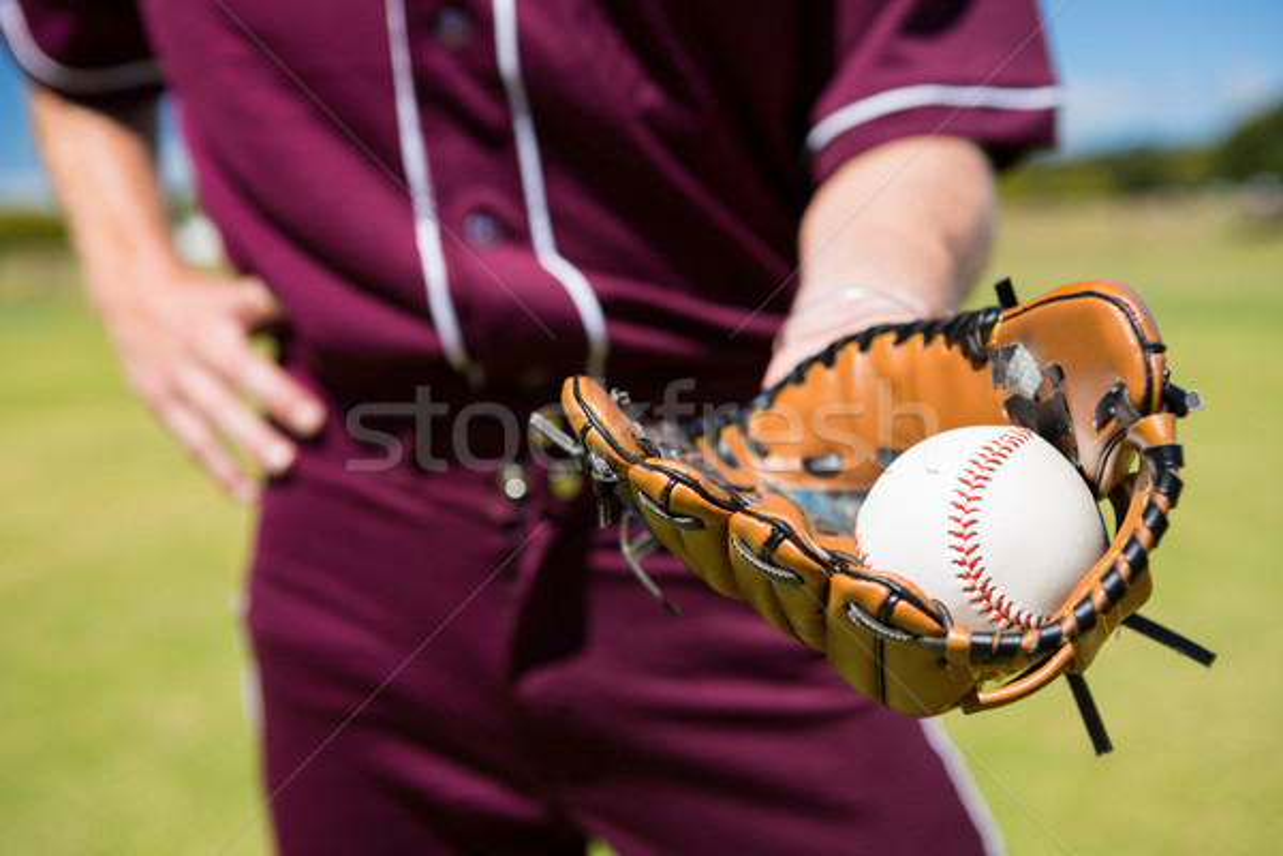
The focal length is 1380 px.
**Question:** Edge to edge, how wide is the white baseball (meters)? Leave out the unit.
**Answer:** 0.074

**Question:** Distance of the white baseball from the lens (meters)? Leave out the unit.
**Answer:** 0.419

